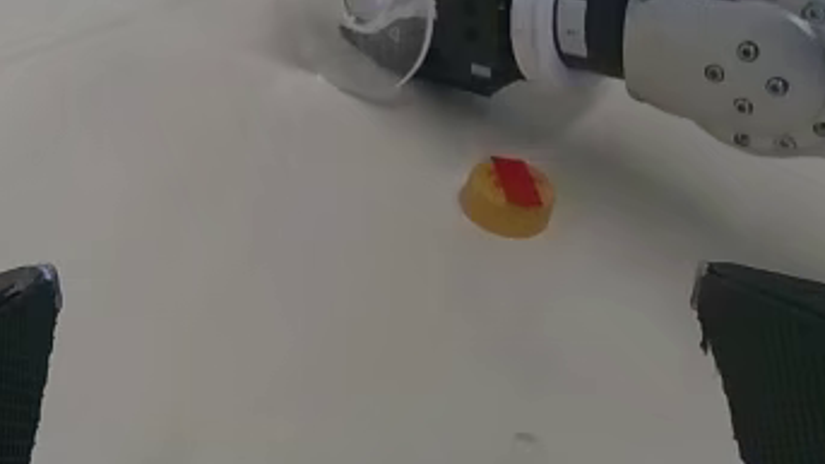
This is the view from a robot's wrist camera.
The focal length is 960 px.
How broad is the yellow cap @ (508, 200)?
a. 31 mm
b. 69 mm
a.
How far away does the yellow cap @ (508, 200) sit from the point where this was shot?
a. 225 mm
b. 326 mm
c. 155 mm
b.
